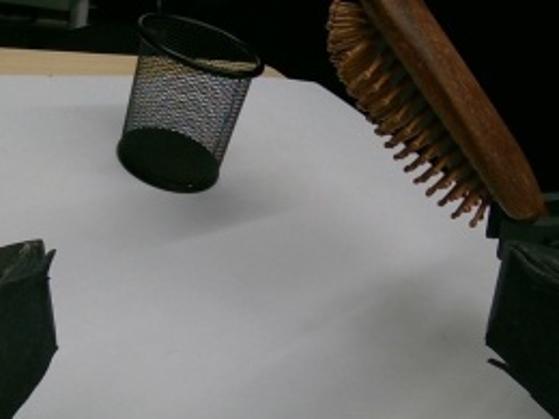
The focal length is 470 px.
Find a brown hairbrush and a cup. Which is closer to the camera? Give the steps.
Brown hairbrush: pixel (416, 91), depth ≈ 19.1 cm
Cup: pixel (198, 65), depth ≈ 28.7 cm
Compare the depths: 19.1 < 28.7
Closer to the camera: brown hairbrush
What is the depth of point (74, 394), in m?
0.210
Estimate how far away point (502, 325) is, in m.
0.087
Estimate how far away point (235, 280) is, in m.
0.305
